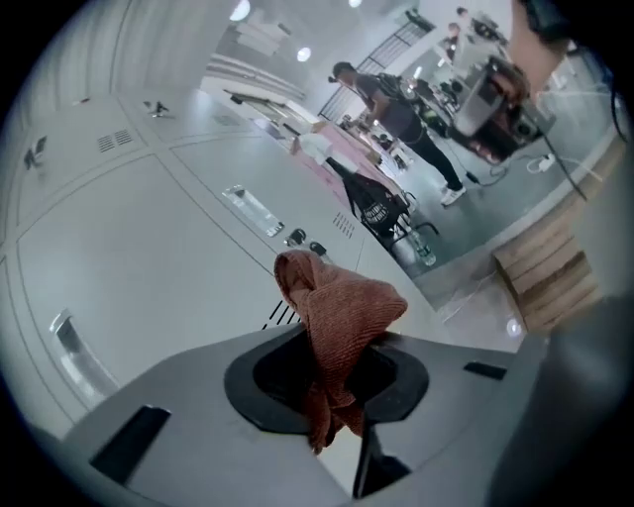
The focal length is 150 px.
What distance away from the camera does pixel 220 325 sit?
0.423ft

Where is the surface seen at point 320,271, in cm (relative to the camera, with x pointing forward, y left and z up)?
(11.5, -0.2, -1.5)

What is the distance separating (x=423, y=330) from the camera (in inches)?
15.55

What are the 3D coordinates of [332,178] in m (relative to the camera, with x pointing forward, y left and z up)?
(1.038, -0.103, 0.545)

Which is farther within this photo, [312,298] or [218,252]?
[218,252]

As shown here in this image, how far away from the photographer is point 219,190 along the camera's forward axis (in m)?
0.20

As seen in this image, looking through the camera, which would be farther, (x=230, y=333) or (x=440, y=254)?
(x=440, y=254)

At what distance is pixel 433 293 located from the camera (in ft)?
2.93

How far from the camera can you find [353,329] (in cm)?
8.3

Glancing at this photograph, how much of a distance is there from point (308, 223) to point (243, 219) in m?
0.13

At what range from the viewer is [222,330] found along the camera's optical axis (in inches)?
5.03

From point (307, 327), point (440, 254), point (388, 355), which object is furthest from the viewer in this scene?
point (440, 254)

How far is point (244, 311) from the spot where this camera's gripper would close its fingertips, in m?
0.10

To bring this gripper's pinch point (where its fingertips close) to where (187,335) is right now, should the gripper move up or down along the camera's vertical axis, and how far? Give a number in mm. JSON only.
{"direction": "down", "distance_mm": 26}

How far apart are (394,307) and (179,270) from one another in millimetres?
202

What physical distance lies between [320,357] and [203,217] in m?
0.21

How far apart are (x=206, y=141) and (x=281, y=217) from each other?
0.24 meters

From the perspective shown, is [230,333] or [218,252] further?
[218,252]

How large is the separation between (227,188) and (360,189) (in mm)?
901

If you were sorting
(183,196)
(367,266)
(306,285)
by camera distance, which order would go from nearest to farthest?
(306,285) → (183,196) → (367,266)

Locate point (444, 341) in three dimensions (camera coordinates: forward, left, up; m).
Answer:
(0.491, -0.561, -0.398)

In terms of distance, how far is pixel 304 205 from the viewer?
31.1 cm

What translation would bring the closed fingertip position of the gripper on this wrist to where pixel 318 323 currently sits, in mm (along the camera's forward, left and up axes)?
(-20, 8, 8)

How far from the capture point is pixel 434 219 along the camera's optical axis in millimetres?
1192

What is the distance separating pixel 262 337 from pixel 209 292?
101 millimetres

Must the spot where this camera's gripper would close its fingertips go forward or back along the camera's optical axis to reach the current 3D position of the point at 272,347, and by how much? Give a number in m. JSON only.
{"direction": "back", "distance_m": 0.039}

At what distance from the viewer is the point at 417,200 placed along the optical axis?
1.60 metres
